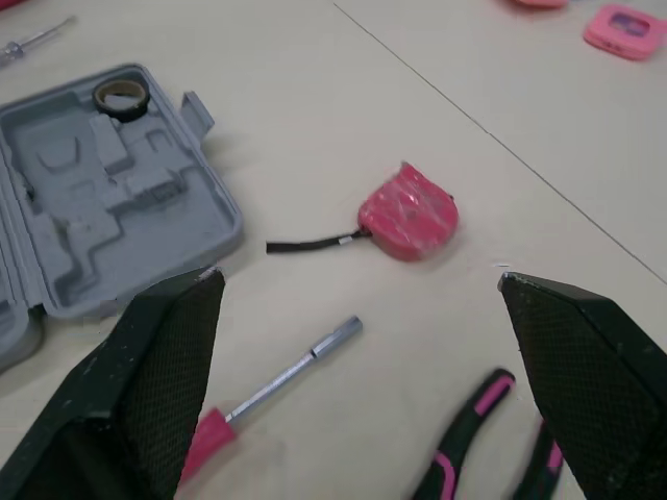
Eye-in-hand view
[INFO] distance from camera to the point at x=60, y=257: 9in
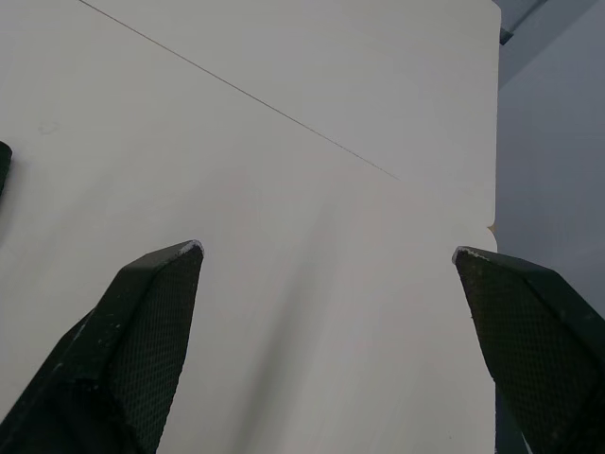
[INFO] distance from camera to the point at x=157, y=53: 10in
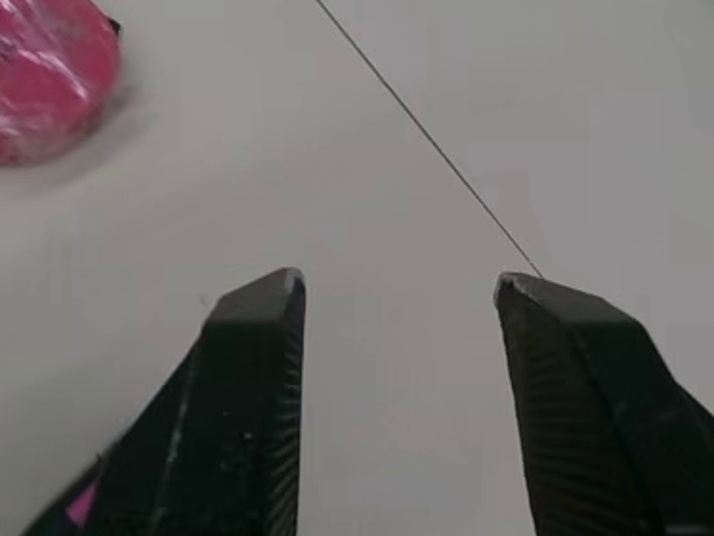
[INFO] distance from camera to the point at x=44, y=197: 8in
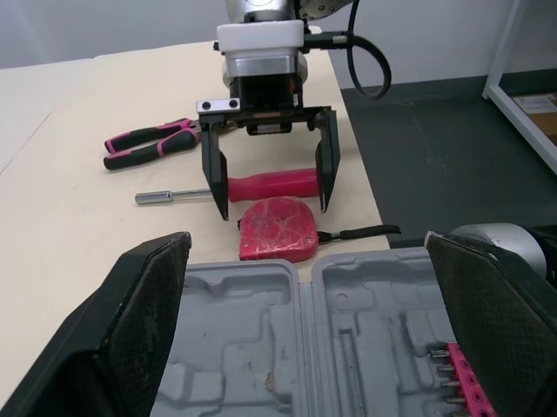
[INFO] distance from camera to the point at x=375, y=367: 7in
